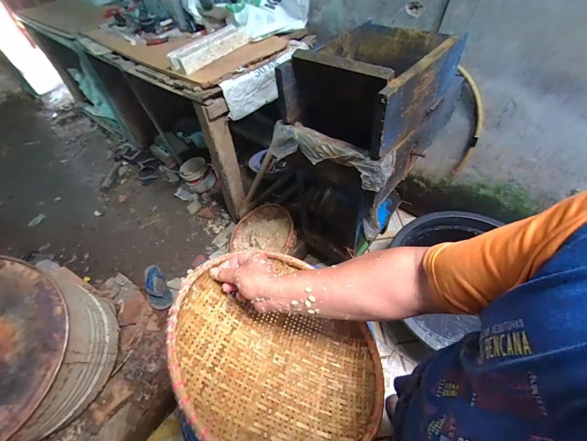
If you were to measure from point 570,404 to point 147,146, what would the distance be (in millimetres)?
2534

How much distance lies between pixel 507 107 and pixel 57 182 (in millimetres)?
2682

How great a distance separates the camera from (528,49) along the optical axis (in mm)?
863

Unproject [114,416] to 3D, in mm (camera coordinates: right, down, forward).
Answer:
(-693, 758, 1097)

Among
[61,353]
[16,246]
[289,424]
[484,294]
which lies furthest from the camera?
[16,246]

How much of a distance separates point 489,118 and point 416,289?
103.8 cm

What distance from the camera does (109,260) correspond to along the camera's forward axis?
161.4 cm

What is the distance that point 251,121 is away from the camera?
2034 mm

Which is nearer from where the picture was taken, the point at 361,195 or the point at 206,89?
the point at 361,195

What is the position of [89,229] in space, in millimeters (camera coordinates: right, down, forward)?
(-1274, 55, 1766)

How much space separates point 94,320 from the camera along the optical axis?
3.479ft

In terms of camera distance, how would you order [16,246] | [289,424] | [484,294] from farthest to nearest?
[16,246] > [289,424] > [484,294]

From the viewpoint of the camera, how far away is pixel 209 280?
50.0 centimetres

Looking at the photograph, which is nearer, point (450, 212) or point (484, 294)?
point (484, 294)

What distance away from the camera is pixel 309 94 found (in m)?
0.874

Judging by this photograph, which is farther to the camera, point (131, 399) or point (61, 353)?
point (131, 399)

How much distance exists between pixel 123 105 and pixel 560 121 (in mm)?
2336

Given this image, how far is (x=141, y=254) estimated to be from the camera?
5.322 ft

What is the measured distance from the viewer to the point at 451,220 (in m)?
1.352

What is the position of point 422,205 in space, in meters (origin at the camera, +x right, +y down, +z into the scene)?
(0.686, -0.080, 1.508)

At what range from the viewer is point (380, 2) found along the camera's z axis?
105.1 centimetres

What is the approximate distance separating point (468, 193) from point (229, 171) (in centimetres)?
115.6

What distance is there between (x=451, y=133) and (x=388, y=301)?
1.084 metres
